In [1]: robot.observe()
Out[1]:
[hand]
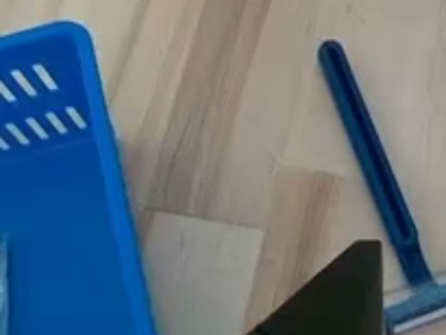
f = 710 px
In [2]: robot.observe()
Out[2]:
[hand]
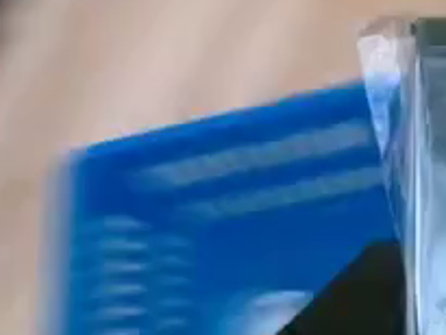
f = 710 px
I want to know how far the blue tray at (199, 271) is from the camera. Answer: 25.5cm
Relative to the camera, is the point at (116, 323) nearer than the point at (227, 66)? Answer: yes
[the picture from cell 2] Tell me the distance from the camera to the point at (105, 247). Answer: 22.6cm
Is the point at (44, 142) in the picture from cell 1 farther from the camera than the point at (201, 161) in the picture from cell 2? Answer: yes
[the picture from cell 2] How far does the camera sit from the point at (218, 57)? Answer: 29.0cm
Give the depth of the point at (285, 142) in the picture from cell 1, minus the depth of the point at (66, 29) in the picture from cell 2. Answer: -6.1cm
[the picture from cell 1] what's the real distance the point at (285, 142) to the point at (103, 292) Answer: 8.4cm
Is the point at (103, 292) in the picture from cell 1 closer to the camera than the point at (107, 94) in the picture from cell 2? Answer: yes
